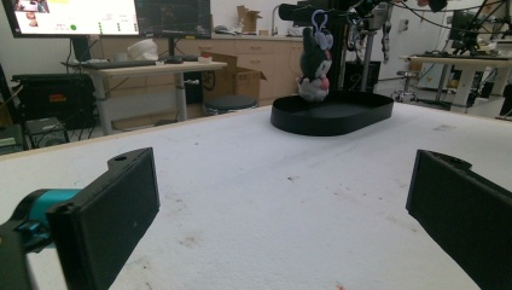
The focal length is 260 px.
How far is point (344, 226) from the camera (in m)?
0.21
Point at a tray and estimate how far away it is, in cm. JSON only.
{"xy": [343, 121], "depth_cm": 40.9}
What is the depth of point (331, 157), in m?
0.34
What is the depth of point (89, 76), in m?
2.27
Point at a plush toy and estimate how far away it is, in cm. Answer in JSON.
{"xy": [315, 57], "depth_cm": 51.2}
